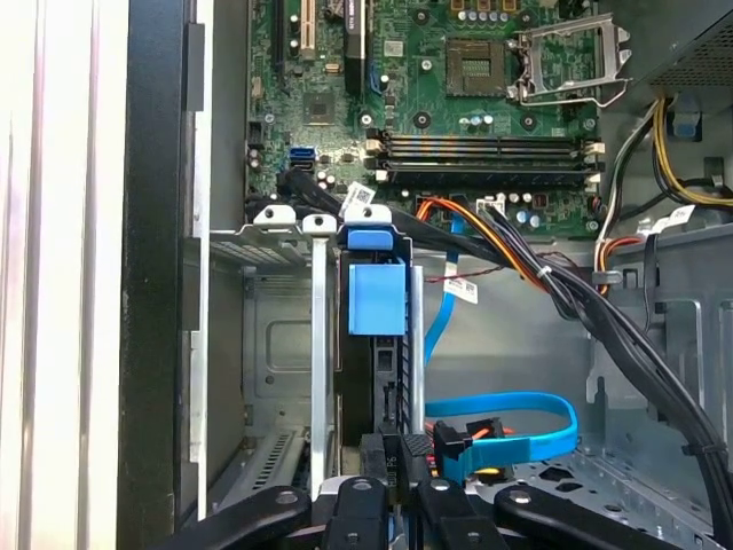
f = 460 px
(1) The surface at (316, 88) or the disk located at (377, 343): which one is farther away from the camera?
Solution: Ranking the surface at (316, 88) and the disk located at (377, 343) by depth, the farther comes out as the surface at (316, 88).
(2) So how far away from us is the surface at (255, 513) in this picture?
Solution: The distance from the camera to the surface at (255, 513) comes out to 10 cm.
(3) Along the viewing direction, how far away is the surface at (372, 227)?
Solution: From the lens, the surface at (372, 227) is about 17 cm away.
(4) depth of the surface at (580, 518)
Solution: The z-distance from the camera to the surface at (580, 518) is 10 cm.
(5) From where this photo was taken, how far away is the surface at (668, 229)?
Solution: From the look of it, the surface at (668, 229) is 25 cm from the camera.
